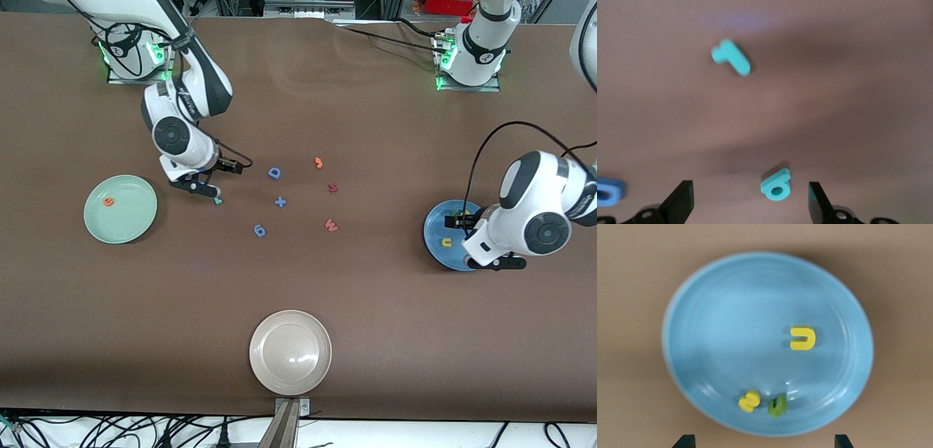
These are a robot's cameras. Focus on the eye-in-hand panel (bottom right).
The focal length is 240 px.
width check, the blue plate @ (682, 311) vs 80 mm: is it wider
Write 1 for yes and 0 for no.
1

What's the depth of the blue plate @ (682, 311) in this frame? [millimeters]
That's 213 mm.

